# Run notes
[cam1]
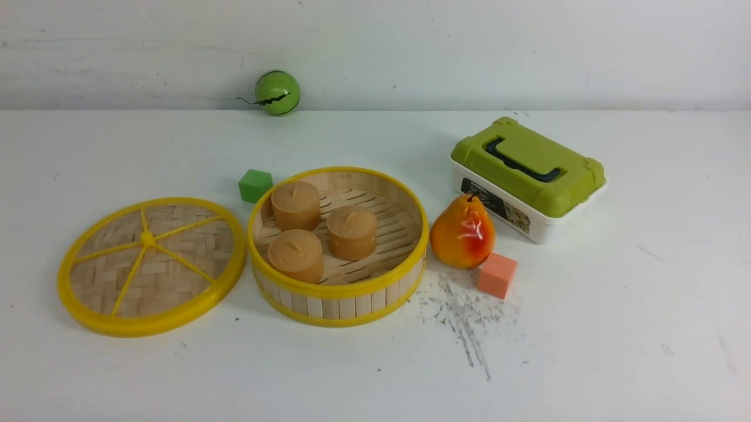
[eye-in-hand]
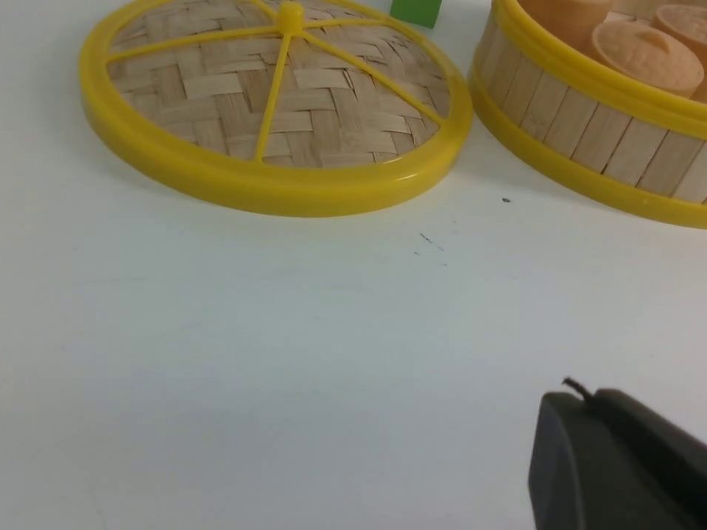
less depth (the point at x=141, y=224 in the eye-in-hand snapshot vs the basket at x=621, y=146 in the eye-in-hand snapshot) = the point at x=141, y=224 in the eye-in-hand snapshot
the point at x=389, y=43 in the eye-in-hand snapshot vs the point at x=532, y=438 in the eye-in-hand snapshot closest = the point at x=532, y=438 in the eye-in-hand snapshot
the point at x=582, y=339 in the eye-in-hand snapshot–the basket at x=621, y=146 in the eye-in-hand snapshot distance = 11.9 cm
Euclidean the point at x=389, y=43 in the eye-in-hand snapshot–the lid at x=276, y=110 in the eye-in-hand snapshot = 10.8 cm
